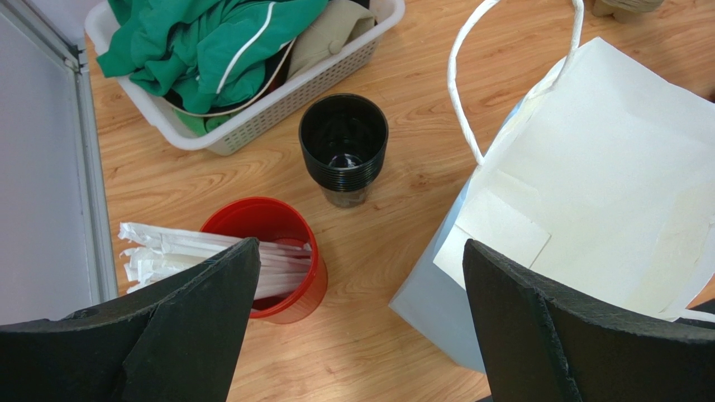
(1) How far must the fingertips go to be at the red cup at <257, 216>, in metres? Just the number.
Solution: 0.24
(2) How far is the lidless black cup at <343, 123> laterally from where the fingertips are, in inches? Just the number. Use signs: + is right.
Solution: -1
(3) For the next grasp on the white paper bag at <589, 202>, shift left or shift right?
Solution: right
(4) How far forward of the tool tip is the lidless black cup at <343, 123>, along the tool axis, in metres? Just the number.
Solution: 0.25
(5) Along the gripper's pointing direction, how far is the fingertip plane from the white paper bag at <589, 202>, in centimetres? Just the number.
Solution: 16
